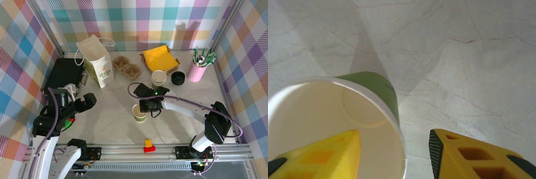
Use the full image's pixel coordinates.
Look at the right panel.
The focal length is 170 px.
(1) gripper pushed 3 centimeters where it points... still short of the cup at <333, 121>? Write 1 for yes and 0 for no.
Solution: 1
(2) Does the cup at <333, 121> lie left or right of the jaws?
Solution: Left.
